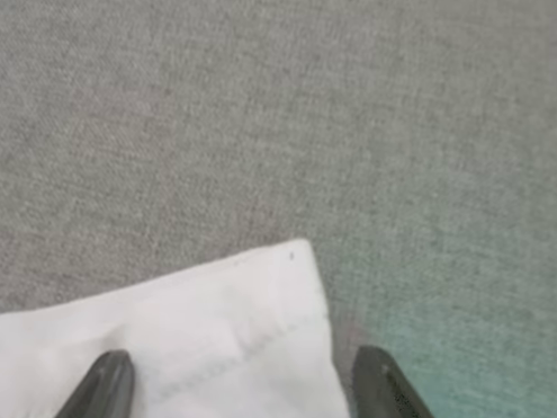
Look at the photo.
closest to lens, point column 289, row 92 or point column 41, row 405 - Point column 41, row 405.
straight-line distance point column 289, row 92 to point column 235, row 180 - 2.5 cm.
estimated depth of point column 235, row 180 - 11.5 cm.
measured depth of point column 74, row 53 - 12.9 cm.
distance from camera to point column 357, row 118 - 12.6 cm.
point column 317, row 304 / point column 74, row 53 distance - 7.9 cm.
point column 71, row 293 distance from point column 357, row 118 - 7.0 cm.
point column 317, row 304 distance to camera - 10.1 cm.
